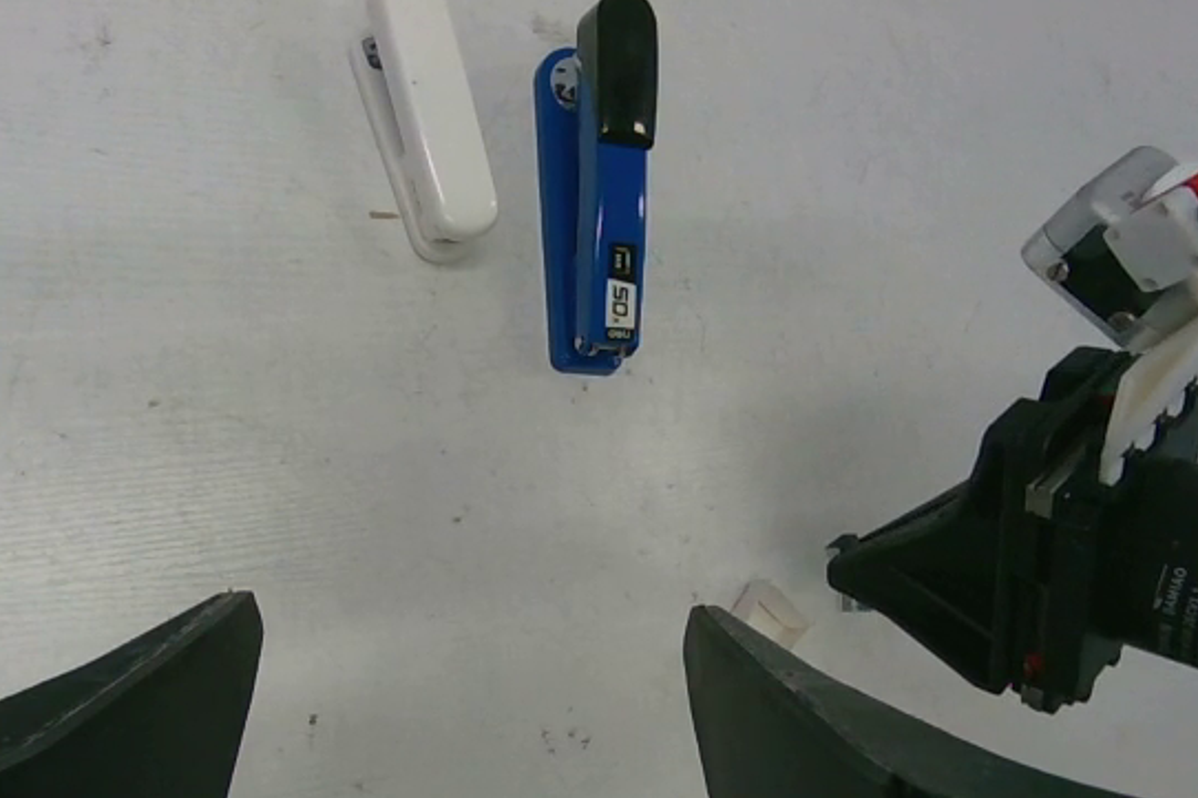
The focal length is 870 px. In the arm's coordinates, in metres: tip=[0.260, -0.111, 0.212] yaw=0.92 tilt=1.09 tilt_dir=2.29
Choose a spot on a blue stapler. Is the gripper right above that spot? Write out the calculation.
Blue stapler: at (597, 89)
Where the gripper would land: (310, 647)
Gap right in the picture ≈ 0.094 m
Gap up in the picture ≈ 0.218 m
Picture right, in the arm's axes = (cos(yaw), sin(yaw)) = (cos(0.92), sin(0.92)) = (0.606, 0.796)
Picture up, in the arm's axes = (-sin(yaw), cos(yaw)) = (-0.796, 0.606)
Move = gap right × picture right + gap up × picture up = 0.094 × (0.606, 0.796) + 0.218 × (-0.796, 0.606) = (-0.117, 0.207) m
Target = tip + move = (0.260, -0.111) + (-0.117, 0.207) = (0.143, 0.096) m
Distance to move = √((-0.117)² + 0.207²) = 0.238 m
Lined up (within 0.02 m)? 0.238 ≥ 0.02, so no
